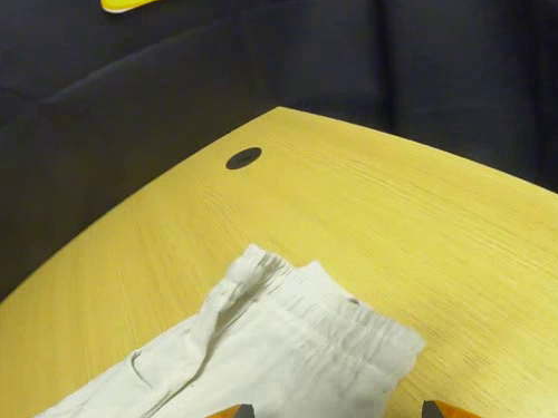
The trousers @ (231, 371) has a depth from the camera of 8.1in.
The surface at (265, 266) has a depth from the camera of 10.0in.
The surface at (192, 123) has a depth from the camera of 22.2in.
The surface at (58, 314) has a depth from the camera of 14.0in.
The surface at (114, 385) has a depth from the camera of 8.8in.
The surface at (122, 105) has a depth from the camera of 18.8in.
